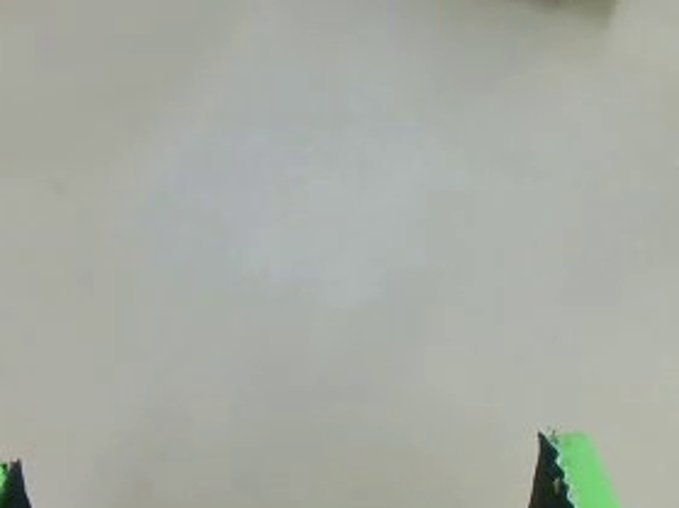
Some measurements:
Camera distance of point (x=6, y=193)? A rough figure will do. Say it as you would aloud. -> Thirty-eight centimetres
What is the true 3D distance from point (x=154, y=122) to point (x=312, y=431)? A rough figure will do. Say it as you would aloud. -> Fifteen centimetres
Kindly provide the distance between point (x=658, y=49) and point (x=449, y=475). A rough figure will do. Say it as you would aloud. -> Twenty-three centimetres
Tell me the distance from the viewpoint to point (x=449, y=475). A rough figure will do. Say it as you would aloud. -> Thirty-eight centimetres
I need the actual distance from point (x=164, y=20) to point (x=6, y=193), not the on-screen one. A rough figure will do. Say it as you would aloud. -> Eleven centimetres
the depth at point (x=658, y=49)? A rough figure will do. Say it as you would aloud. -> Forty-one centimetres
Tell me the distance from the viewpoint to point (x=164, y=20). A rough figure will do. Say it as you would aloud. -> Thirty-nine centimetres
